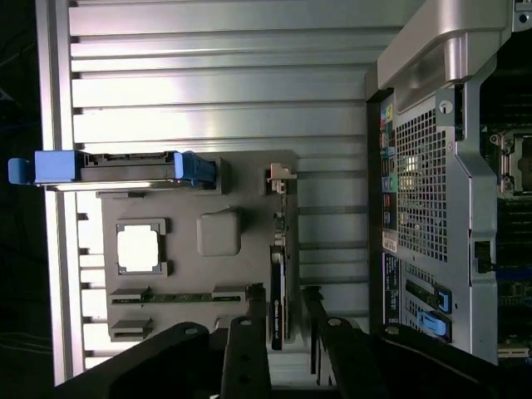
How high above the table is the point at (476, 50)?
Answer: about 0.162 metres
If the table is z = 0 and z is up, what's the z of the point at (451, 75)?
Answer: about 0.155 metres
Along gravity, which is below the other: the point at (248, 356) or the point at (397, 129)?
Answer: the point at (397, 129)
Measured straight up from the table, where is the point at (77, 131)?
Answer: about 0.000 metres
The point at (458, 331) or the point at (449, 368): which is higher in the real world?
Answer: the point at (449, 368)
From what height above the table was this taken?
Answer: about 0.367 metres
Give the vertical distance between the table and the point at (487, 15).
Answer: about 0.166 metres
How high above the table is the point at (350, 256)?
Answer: about 0.000 metres
